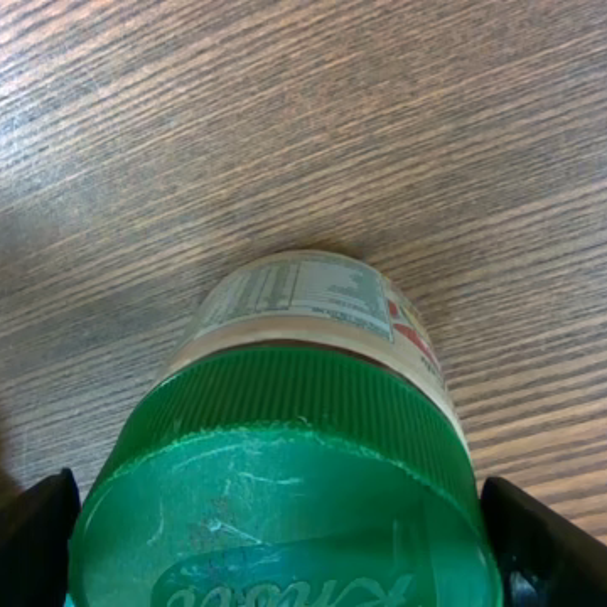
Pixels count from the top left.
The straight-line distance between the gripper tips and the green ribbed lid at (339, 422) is 0.03 meters.
